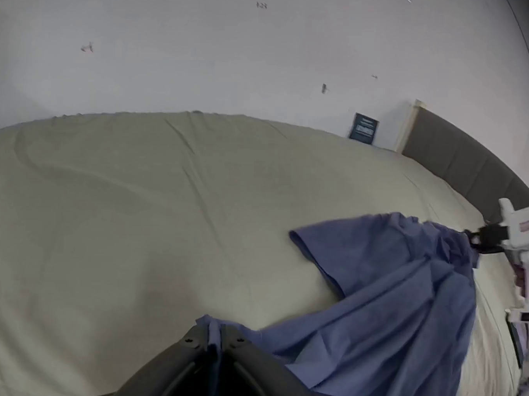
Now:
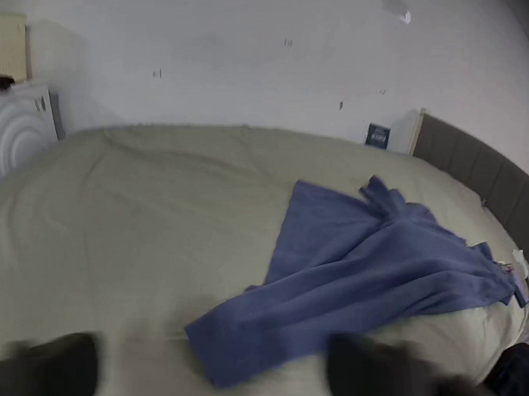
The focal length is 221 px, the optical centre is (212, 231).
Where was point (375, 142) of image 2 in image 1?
[360, 136]
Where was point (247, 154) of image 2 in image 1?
[176, 172]
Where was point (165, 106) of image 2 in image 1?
[95, 90]
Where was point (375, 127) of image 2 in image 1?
[362, 117]
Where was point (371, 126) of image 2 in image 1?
[357, 116]
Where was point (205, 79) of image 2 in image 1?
[146, 52]
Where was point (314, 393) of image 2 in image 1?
out of view
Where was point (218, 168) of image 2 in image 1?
[110, 216]
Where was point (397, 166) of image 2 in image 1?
[394, 176]
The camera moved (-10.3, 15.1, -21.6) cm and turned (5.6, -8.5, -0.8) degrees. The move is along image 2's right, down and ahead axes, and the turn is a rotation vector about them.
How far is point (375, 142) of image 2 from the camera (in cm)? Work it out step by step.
In image 1: (360, 136)
Lens distortion: too large to triangulate
Estimated depth ≈ 105.1 cm
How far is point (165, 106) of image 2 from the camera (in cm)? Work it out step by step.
In image 1: (95, 90)
Lens distortion: too large to triangulate
Estimated depth ≈ 101.2 cm
